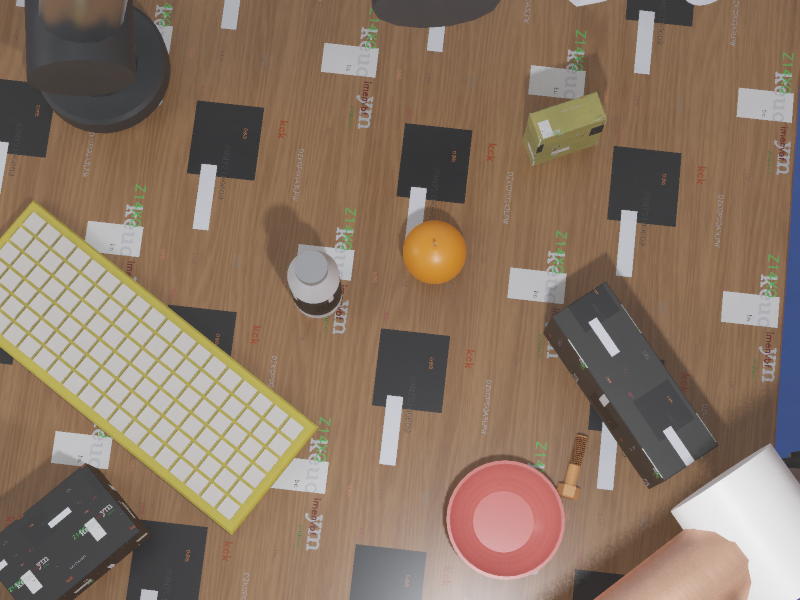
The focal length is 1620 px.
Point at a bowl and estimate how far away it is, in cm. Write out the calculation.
Position in the image: (505, 520)
Edges: (463, 478), (547, 562)
Size in the image = √((547 - 463)² + (562 - 478)²) = 119 px
Physical size ≈ 11.0 cm
Depth = focal length × physical size / size in the image = 1620 × 11.0 / 119 = 149.7 cm
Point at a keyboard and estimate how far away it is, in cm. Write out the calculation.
Position in the image: (142, 371)
Edges: (90, 419), (175, 313)
Size in the image = √((175 - 90)² + (419 - 313)²) = 136 px
Physical size ≈ 12.9 cm
Depth = focal length × physical size / size in the image = 1620 × 12.9 / 136 = 153.7 cm
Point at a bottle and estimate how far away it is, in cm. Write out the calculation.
Position in the image: (315, 283)
Edges: (291, 290), (339, 278)
Size in the image = √((339 - 291)² + (290 - 278)²) = 49 px
Physical size ≈ 4.6 cm
Depth = focal length × physical size / size in the image = 1620 × 4.6 / 49 = 152.1 cm
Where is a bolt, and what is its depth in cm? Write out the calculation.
Position in the image: (573, 471)
Edges: (566, 497), (582, 436)
Size in the image = √((582 - 566)² + (497 - 436)²) = 63 px
Physical size ≈ 6.0 cm
Depth = focal length × physical size / size in the image = 1620 × 6.0 / 63 = 154.3 cm
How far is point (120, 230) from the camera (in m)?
1.590
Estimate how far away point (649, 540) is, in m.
1.533
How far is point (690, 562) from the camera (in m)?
1.194
